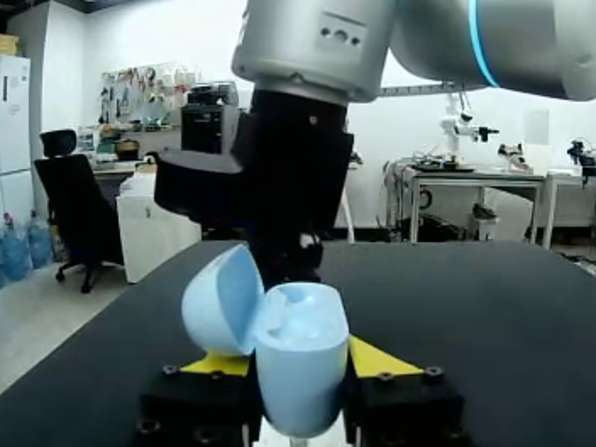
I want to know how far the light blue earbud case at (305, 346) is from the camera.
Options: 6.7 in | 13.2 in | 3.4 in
3.4 in
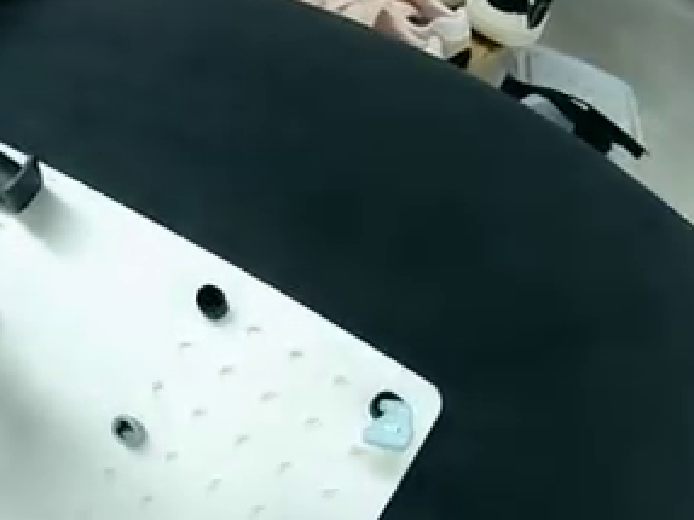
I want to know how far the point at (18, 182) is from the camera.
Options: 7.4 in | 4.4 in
7.4 in
